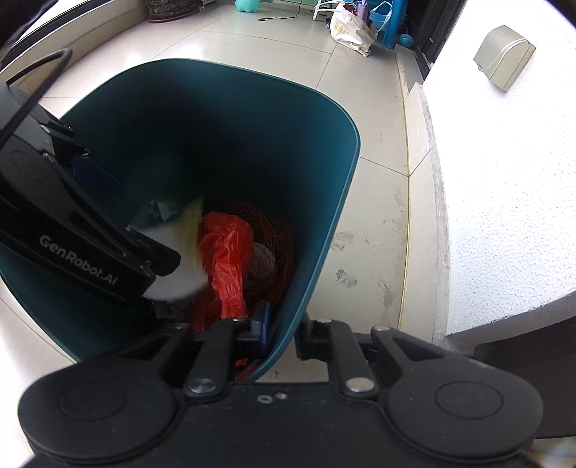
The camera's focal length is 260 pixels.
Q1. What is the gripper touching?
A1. It is gripping the rim of a dark teal bin.

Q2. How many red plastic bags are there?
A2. One.

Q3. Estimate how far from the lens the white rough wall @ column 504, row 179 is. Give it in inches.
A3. 11.0

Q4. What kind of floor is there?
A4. The floor is covered in pale, glossy tiles with some dirty marks.

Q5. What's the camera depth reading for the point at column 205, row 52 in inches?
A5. 27.9

